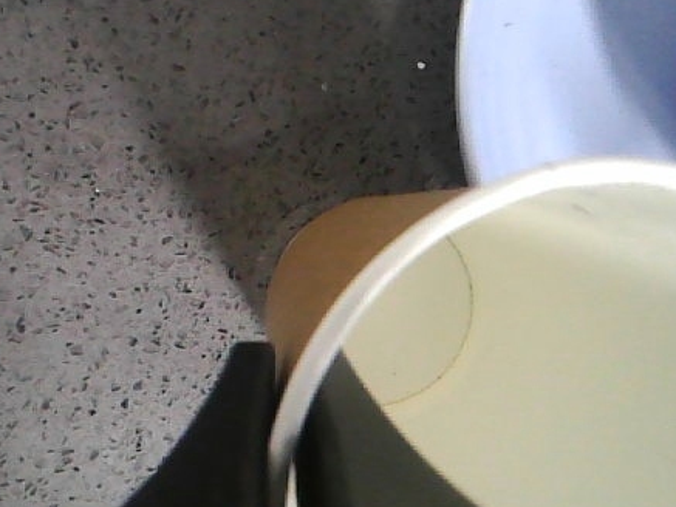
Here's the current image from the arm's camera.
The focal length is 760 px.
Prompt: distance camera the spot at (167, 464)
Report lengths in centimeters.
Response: About 8.3 cm.

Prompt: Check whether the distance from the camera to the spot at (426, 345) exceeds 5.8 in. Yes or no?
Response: Yes.

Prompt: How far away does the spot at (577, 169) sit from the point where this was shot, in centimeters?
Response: About 9.5 cm.

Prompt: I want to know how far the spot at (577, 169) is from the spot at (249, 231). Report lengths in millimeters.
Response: About 137 mm.

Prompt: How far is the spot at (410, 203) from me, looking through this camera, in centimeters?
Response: About 12.7 cm.

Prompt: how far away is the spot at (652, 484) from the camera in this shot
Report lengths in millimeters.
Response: About 146 mm.

